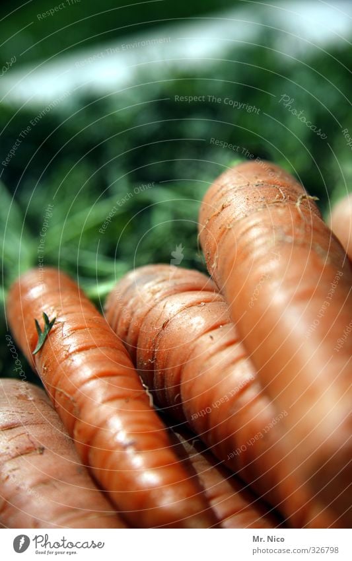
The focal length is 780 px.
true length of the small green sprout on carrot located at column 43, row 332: 1.4 cm.
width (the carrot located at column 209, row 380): 3.1 cm.
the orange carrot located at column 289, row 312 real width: 3.3 cm.
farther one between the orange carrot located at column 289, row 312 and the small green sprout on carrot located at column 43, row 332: The small green sprout on carrot.
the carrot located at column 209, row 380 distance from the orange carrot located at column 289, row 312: 3.9 cm.
